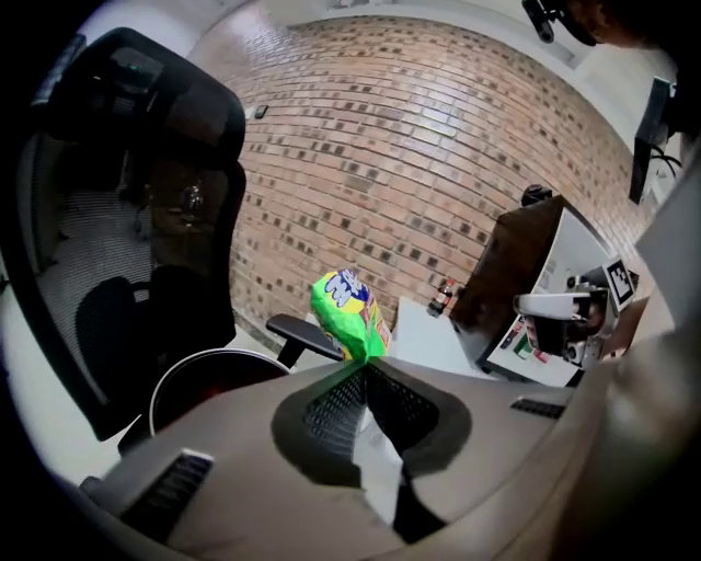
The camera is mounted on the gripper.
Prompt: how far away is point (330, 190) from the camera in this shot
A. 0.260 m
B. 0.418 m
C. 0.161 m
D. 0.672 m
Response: D

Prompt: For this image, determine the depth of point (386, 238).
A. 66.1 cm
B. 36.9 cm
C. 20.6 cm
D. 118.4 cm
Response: A

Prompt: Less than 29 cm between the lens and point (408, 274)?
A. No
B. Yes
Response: A

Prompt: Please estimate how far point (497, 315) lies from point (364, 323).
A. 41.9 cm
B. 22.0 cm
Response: A

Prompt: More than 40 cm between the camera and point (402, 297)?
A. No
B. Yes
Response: B

